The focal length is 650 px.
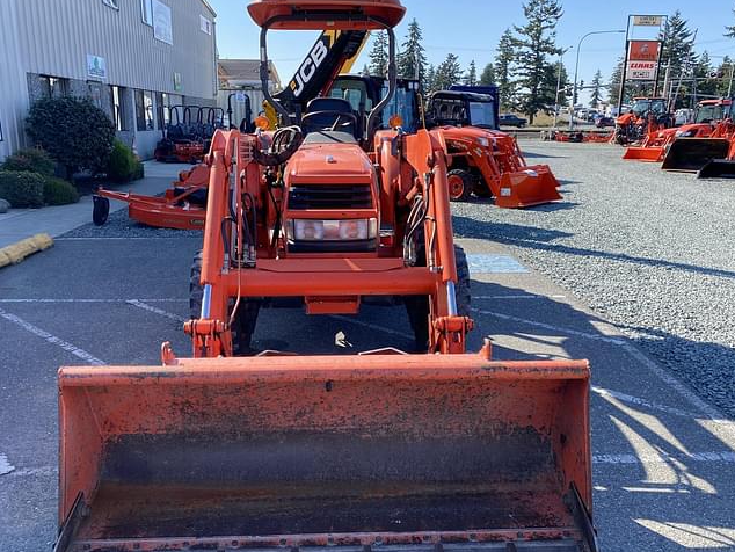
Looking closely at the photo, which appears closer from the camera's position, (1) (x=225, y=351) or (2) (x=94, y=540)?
(2) (x=94, y=540)

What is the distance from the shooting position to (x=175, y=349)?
554cm

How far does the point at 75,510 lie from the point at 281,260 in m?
2.28

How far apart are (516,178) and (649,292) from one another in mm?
6416

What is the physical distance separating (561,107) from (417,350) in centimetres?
7951

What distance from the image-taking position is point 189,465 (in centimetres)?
313

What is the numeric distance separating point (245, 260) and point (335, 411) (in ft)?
6.17

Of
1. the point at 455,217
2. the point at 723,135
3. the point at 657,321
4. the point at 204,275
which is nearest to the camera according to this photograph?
the point at 204,275

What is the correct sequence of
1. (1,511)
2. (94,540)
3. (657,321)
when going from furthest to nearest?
(657,321)
(1,511)
(94,540)

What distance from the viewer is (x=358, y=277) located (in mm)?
4404

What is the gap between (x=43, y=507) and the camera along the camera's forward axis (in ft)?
11.0

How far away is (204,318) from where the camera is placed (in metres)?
3.87

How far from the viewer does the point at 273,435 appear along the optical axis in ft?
10.4

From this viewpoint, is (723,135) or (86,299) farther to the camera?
(723,135)

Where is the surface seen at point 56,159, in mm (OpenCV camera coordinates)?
(-6989, -2612, 14565)

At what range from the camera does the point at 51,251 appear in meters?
9.40

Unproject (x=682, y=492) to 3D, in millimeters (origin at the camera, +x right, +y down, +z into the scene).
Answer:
(1735, 1193, 3562)

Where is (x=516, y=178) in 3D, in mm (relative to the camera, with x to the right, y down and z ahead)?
(3086, -2025, 13556)

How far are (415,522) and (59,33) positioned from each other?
16.8 meters

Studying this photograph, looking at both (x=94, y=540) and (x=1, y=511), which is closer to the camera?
(x=94, y=540)

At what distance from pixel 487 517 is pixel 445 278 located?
162cm

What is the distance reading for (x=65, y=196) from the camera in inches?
535

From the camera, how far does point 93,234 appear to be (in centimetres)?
1056
